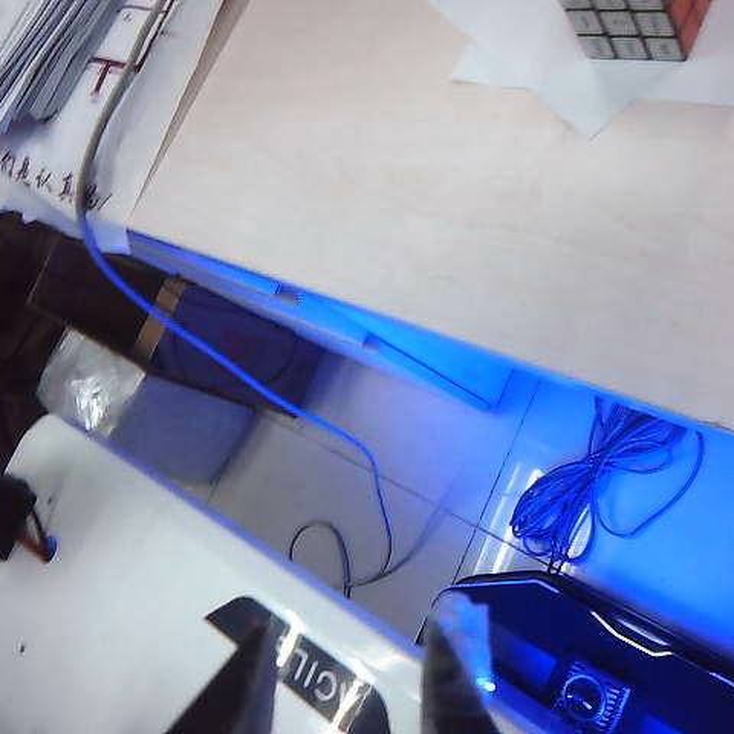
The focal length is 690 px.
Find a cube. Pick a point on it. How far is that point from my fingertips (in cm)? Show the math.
Where the fingertips would meet: at (347, 635), depth: about 9.6 cm
Cube: at (615, 29), depth: about 35.9 cm
Ahead = object depth - fingertip depth = 35.9 - 9.6 = 26.3 cm
Right of the fingertips: about 11.3 cm
Down from the fingertips: about -20.9 cm
Straight-line distance = sqrt(ahead^2 + right^2 + down^2) = sqrt(26.3^2 + 11.3^2 + (-20.9)^2) = 35.4 cm
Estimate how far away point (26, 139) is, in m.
0.690
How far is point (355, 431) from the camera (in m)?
1.423
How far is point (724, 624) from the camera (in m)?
0.955
